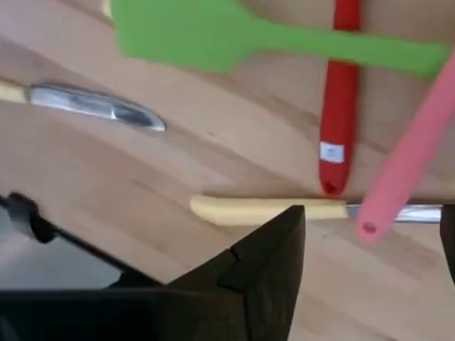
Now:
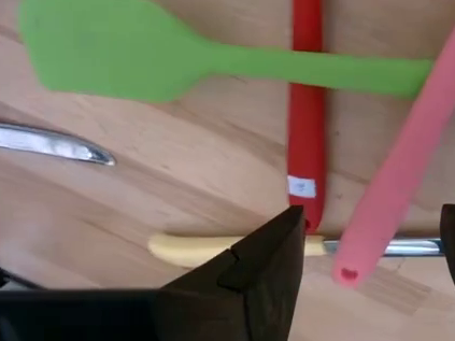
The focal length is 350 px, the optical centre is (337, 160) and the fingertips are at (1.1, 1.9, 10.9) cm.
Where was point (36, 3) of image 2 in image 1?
out of view
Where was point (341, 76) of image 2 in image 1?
[372, 55]
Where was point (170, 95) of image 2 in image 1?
[224, 66]
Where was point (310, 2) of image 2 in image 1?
out of view
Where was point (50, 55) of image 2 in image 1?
[132, 28]
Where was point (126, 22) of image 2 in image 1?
[197, 1]
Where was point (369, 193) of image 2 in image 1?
[387, 166]
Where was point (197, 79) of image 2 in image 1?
[251, 52]
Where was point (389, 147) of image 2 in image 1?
[408, 123]
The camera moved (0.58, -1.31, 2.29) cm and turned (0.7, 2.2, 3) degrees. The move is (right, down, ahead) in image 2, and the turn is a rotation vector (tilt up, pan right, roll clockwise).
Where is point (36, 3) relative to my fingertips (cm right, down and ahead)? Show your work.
Same point in image 1: out of view, so can't triangulate
Estimated depth ≈ 12.2 cm
Right of the camera = (x − centre x) × depth ÷ focal length = (36 − 337) × 12.2 ÷ 350 = -10.5 cm
Down from the camera = (y − centre y) × depth ÷ focal length = (3 − 160) × 12.2 ÷ 350 = -5.5 cm
From the fingertips = (right, down, depth) − fingertips = (-10.5, -5.5, 12.2) − (1.1, 1.9, 10.9) = (-11.6, -7.4, 1.3) cm
Between the fingers? no
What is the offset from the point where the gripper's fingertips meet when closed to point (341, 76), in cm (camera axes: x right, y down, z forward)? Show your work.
Same point in image 1: (372, 55)
Lens distortion: small, but the point shifts too little to triangulate reliably
Estimated depth ≈ 12.3 cm
Right of the camera = (x − centre x) × depth ÷ focal length = (341 − 337) × 12.3 ÷ 350 = 0.1 cm
Down from the camera = (y − centre y) × depth ÷ focal length = (76 − 160) × 12.3 ÷ 350 = -3.0 cm
From the fingertips = (right, down, depth) − fingertips = (0.1, -3.0, 12.3) − (1.1, 1.9, 10.9) = (-1.0, -4.9, 1.4) cm
Between the fingers? no
